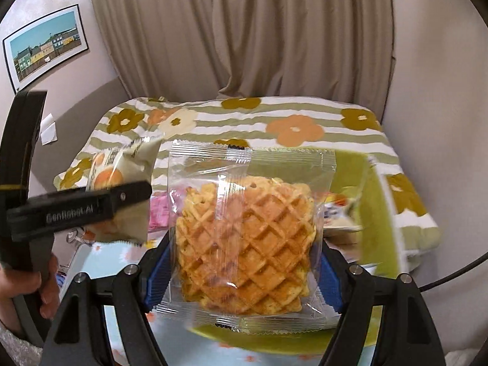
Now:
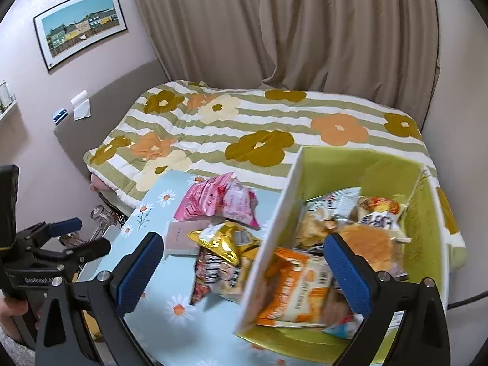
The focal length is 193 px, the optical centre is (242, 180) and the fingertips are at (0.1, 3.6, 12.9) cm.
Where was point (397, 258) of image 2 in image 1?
[352, 247]
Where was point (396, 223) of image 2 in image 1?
[344, 213]
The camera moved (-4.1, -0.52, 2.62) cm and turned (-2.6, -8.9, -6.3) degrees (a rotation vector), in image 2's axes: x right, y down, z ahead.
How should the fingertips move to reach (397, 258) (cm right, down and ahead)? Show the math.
In image 1: (352, 247)
Lens distortion: too large to triangulate
Depth: about 16.6 cm
Right of the camera: about 19.2 cm
Down from the camera: about 9.7 cm
From the fingertips = (right, down, depth) - fingertips = (19.2, 9.7, 16.6) - (0.1, 3.6, 12.9) = (19.1, 6.1, 3.7) cm
Between the fingers? no
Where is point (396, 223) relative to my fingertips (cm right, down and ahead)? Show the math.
In image 1: (344, 213)
Lens distortion: too large to triangulate
Depth: about 22.0 cm
Right of the camera: about 23.6 cm
Down from the camera: about 6.6 cm
From the fingertips = (right, down, depth) - fingertips = (23.6, 6.6, 22.0) - (0.1, 3.6, 12.9) = (23.5, 3.0, 9.1) cm
Between the fingers? no
